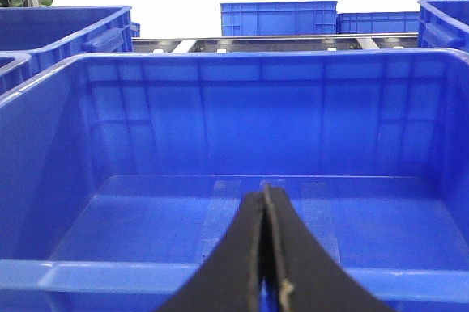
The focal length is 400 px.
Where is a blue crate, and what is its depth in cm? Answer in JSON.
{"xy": [283, 18], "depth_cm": 134.4}
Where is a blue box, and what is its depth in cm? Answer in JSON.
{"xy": [132, 153], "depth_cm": 48.1}
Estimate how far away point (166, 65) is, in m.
0.434
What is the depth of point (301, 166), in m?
0.475
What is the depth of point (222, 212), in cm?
42.6
